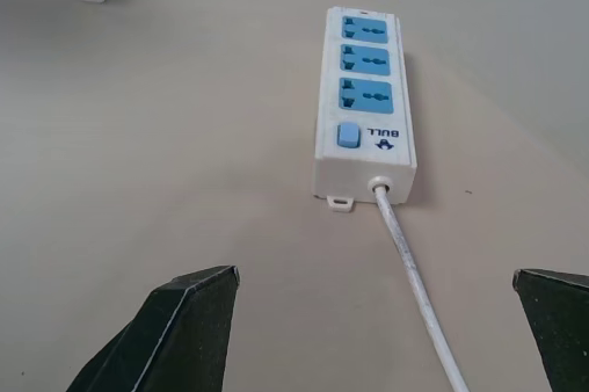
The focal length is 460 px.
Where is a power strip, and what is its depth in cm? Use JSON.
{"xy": [364, 150], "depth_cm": 25.5}
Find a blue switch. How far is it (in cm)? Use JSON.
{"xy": [349, 132], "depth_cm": 25.5}
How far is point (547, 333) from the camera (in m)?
0.090
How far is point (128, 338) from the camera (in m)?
0.066
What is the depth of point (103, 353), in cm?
6.4
